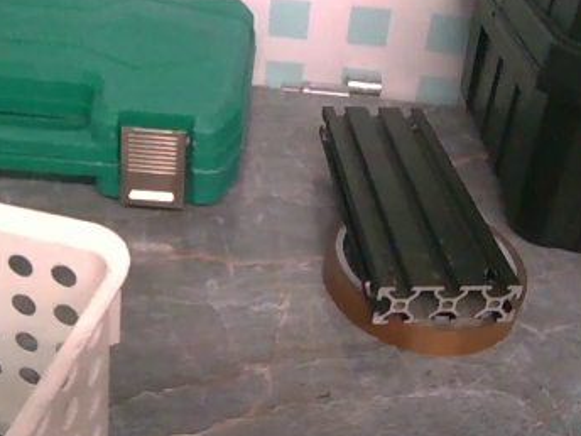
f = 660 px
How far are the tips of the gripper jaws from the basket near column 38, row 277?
146mm.

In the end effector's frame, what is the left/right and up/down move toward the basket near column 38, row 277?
Left: 84mm, down: 64mm.

